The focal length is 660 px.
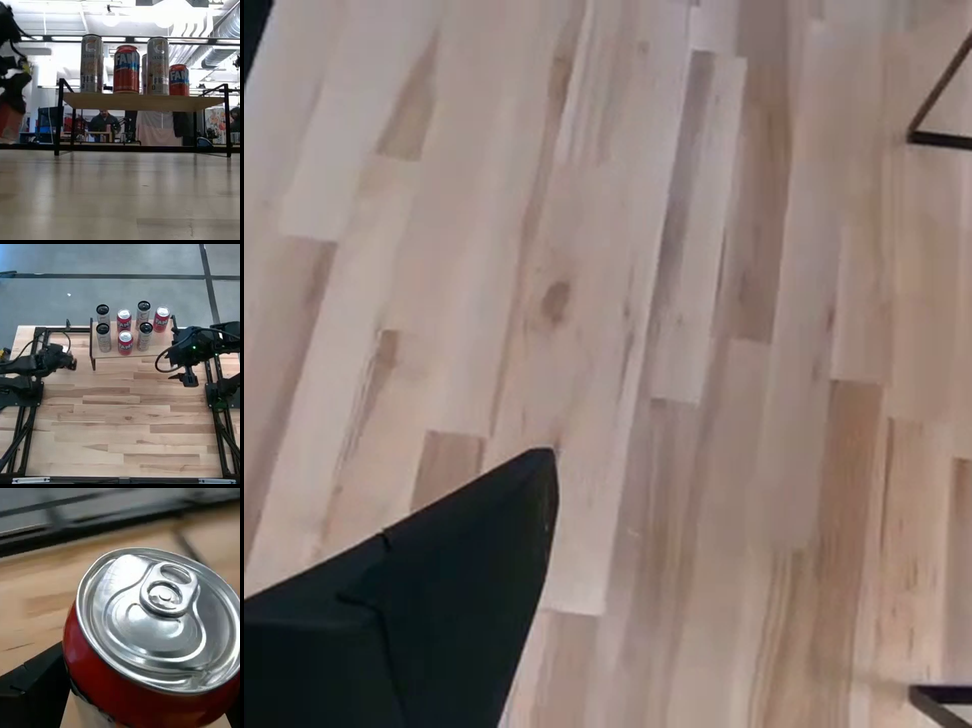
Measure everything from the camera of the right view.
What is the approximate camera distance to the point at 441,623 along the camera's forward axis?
74mm

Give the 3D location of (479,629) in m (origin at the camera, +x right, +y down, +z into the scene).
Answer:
(-0.015, 0.032, 0.082)

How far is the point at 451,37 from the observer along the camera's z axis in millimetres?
531

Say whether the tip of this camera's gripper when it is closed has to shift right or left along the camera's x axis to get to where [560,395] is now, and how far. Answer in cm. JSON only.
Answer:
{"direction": "left", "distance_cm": 6.0}

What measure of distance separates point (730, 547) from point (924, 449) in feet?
0.499

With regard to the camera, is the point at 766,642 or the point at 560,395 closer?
the point at 766,642

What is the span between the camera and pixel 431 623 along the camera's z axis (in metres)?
0.072

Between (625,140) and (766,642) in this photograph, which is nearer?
(766,642)

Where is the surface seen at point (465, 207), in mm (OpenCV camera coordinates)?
(-99, -113, 496)

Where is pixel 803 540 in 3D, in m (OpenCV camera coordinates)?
(0.130, 0.118, 0.423)

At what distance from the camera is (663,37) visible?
0.519 m

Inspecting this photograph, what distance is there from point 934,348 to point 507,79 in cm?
37.9

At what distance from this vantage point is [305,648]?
0.055 meters

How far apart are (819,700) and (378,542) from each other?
0.409 metres

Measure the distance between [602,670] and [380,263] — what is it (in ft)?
1.024

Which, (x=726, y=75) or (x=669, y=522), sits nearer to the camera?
(x=669, y=522)

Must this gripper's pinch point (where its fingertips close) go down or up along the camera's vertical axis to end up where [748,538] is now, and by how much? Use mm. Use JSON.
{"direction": "down", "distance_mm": 98}

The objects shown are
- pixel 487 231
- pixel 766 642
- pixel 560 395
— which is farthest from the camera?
pixel 487 231

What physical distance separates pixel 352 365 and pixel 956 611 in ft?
1.436

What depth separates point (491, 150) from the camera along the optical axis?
1.657 feet

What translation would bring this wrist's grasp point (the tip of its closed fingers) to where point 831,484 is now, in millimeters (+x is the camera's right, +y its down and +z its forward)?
(122, 64, 324)

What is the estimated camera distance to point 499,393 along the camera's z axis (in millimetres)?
463

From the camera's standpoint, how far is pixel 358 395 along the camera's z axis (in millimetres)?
470

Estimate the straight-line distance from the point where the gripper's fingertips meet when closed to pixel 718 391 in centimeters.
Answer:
34.8

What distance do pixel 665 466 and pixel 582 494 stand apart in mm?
57

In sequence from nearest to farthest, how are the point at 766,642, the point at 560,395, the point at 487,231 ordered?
the point at 766,642 → the point at 560,395 → the point at 487,231

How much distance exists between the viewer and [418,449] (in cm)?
45.8
